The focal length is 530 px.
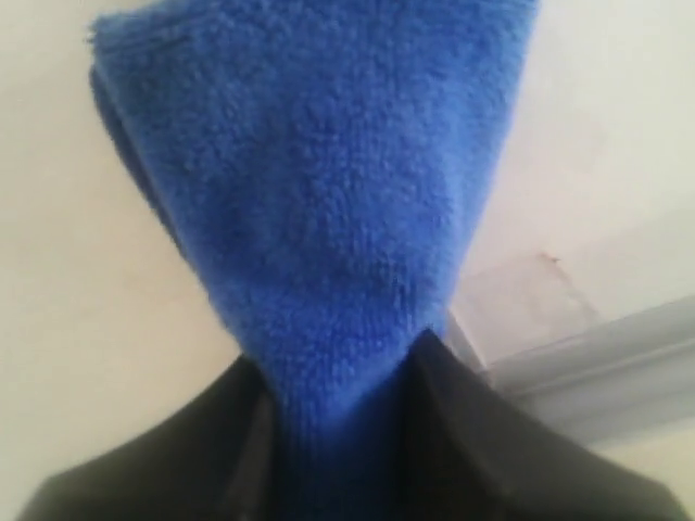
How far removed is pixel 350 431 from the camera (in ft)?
0.304

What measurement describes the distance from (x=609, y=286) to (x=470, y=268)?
0.036 m

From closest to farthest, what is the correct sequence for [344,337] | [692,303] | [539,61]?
[344,337], [539,61], [692,303]

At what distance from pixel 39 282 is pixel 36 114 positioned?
0.053 metres

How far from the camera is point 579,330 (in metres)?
0.148

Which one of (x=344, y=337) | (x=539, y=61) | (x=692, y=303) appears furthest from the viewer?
(x=692, y=303)

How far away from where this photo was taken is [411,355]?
0.097m

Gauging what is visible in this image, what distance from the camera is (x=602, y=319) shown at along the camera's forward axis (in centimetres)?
14.5

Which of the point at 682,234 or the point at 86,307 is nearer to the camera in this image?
the point at 682,234

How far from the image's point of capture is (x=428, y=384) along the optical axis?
0.085 m

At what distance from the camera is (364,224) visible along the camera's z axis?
8.9 cm

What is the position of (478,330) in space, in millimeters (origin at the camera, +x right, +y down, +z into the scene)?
(38, 27, 152)

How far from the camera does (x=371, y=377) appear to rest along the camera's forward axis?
92mm

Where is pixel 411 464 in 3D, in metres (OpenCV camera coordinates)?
(0.011, 0.040, 0.094)

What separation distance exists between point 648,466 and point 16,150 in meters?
0.206

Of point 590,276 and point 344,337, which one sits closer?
point 344,337

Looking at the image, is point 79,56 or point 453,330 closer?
point 79,56

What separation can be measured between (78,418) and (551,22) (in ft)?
0.622

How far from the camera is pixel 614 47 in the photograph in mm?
110

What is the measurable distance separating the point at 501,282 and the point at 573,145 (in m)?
0.040

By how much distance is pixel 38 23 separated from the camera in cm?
12.0

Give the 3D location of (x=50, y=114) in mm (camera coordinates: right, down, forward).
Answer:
(-72, -30, 131)

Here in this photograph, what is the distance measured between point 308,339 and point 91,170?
0.084 m
